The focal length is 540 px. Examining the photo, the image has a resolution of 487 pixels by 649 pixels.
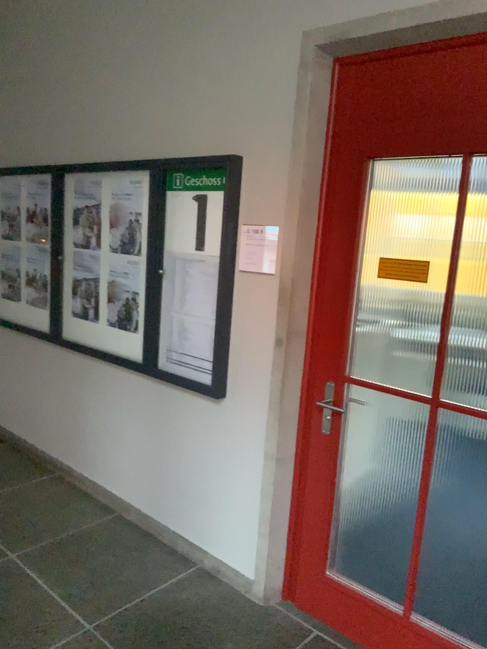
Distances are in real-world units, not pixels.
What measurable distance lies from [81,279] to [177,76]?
1348mm

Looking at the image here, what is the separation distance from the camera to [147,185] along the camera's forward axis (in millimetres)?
2879

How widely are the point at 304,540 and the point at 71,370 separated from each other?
1895 millimetres

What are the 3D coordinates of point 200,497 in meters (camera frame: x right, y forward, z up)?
(-0.22, 2.77, -0.92)

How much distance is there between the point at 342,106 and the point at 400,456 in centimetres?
140

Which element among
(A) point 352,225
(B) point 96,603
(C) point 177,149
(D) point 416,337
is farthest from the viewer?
(C) point 177,149

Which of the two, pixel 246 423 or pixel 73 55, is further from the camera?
pixel 73 55

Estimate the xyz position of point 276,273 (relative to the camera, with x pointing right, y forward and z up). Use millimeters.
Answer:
(145, 2322, 187)

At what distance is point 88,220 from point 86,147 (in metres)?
0.43

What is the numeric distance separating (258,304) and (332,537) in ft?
3.48

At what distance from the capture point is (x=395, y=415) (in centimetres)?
211

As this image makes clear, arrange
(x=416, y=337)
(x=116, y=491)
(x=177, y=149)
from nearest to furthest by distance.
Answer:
1. (x=416, y=337)
2. (x=177, y=149)
3. (x=116, y=491)

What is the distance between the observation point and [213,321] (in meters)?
2.61

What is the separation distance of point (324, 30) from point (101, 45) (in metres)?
1.55

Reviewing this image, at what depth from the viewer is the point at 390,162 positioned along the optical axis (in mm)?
2051

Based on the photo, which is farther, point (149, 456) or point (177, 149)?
point (149, 456)

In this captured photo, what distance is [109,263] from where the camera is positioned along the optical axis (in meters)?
3.16

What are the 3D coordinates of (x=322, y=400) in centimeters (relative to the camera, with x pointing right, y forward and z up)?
(33, 226, -35)

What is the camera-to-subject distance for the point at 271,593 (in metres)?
2.51

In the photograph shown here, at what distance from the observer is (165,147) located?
278 centimetres

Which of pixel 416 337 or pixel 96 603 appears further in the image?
pixel 96 603

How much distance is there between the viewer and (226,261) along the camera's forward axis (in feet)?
8.28

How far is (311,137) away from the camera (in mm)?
2211
